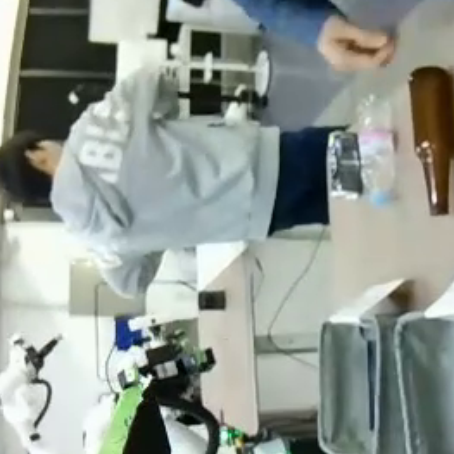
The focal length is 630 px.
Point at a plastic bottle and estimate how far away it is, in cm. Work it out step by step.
Location: (375, 109)
Opposite edges: (376, 95), (376, 204)
Span in pixels = 204 - 95 = 109 px
Actual span ~ 16.5 cm
Depth = focal length * actual span / span in pixels = 630 * 16.5 / 109 = 95.4 cm
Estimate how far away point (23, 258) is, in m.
4.548
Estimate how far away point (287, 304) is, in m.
2.067
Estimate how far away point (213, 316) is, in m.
2.137
